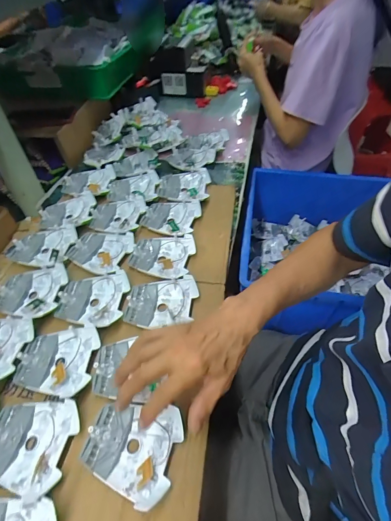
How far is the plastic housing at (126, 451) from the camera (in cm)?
36.5
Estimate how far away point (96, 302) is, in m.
0.480
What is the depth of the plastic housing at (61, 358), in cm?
42.9
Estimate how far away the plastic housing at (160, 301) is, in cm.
48.5
